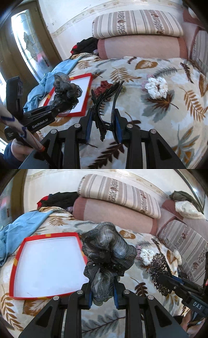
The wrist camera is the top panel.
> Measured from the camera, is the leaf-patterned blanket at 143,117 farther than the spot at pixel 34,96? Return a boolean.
false
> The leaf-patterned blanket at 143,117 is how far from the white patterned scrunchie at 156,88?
10.6 cm
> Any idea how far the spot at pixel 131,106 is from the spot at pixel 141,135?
19.9 cm
